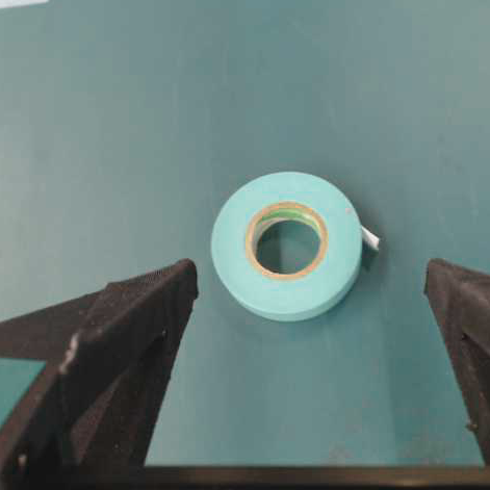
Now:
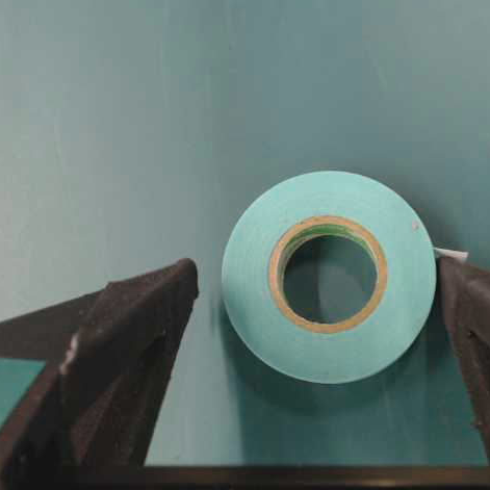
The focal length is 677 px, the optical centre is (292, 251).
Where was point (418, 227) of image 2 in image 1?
[351, 212]
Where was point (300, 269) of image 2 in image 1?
[268, 243]
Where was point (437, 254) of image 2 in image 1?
[362, 231]
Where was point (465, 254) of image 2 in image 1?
[384, 233]
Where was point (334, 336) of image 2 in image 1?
[289, 283]
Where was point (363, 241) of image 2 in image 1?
[312, 222]
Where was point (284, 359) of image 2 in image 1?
[253, 297]
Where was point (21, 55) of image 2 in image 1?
[68, 90]
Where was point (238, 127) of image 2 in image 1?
[227, 144]
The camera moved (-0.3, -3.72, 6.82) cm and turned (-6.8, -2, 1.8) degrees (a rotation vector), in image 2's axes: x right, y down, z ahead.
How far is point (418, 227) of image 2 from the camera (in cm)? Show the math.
In image 1: (351, 212)
Lens distortion: small
With the camera's turn undone = (351, 212) rotated by (6.8, 2, -1.8) degrees = (373, 128)
Disparity in y = 128 - 227 = -99 px
Pixels from centre = 128 - 251 = -123 px
Depth = (focal length × move down - pixels from centre × move ahead) / disparity = (677 × (-3.72) - (-123) × 6.82) / (-99) = (-2518.44 - (-838.86)) / (-99) = -1679.58 / (-99) = 17.0 cm
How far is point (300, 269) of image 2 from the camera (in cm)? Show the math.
In image 1: (268, 243)
Lens distortion: small
With the camera's turn undone = (268, 243) rotated by (6.8, 2, -1.8) degrees = (290, 163)
Disparity in y = 163 - 269 = -106 px
Pixels from centre = 163 - 251 = -88 px
Depth = (focal length × move down - pixels from centre × move ahead) / disparity = (677 × (-3.72) - (-88) × 6.82) / (-106) = (-2518.44 - (-600.16)) / (-106) = -1918.28 / (-106) = 18.1 cm
